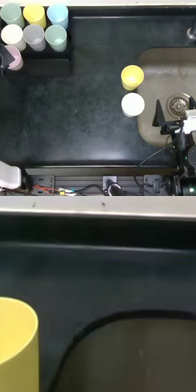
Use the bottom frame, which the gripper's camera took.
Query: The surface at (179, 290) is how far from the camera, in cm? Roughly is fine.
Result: Around 41 centimeters.
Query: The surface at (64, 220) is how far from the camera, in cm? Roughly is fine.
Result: Around 50 centimeters.
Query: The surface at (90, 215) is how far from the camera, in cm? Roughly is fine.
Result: Around 49 centimeters.
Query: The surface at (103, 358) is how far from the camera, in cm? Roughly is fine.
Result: Around 38 centimeters.
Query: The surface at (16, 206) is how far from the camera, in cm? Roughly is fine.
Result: Around 52 centimeters.
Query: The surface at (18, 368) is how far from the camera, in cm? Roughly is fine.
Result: Around 23 centimeters.
